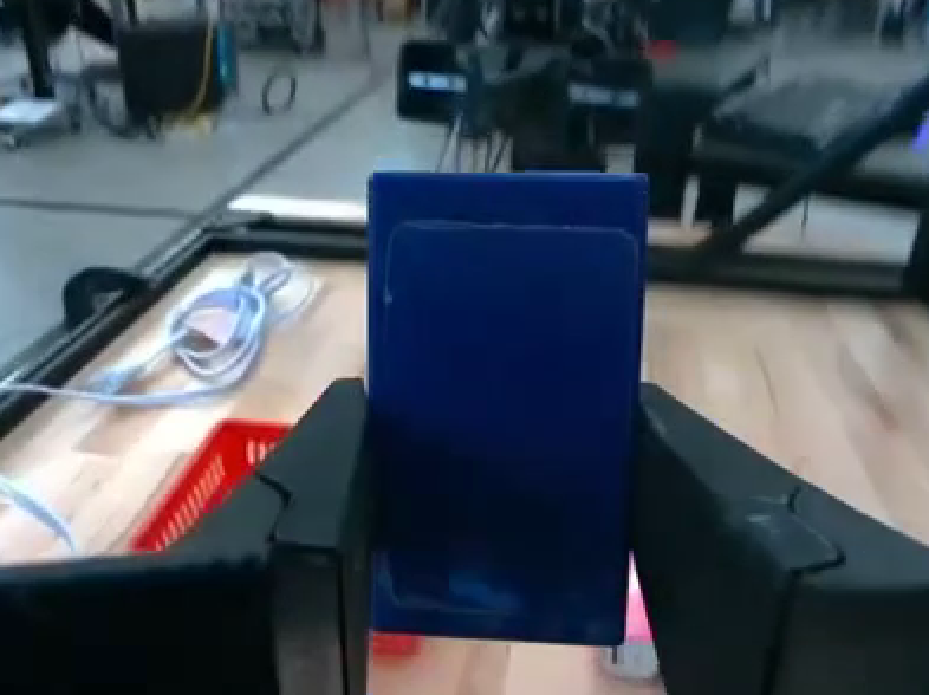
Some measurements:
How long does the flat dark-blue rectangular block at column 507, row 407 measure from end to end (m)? 0.060
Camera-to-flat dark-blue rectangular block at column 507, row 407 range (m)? 0.095
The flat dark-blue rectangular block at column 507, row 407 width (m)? 0.033
